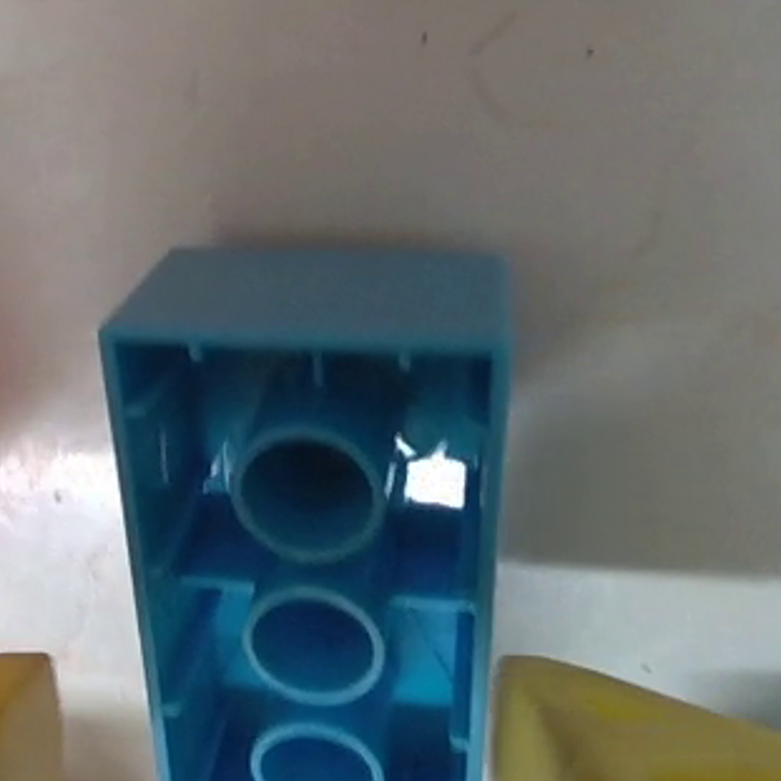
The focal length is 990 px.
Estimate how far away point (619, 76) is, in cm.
8.3
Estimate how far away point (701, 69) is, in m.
0.08
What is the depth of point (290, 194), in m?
0.09
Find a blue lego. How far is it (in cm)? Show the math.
Pixel: (310, 395)
Opposite edges: (131, 562), (490, 586)
Span in the image = √((490 − 131)² + (586 − 562)²) = 360 px
True span ≈ 3.0 cm
Depth = focal length × true span ÷ span in the image = 990 × 3.0 ÷ 360 = 8.2 cm
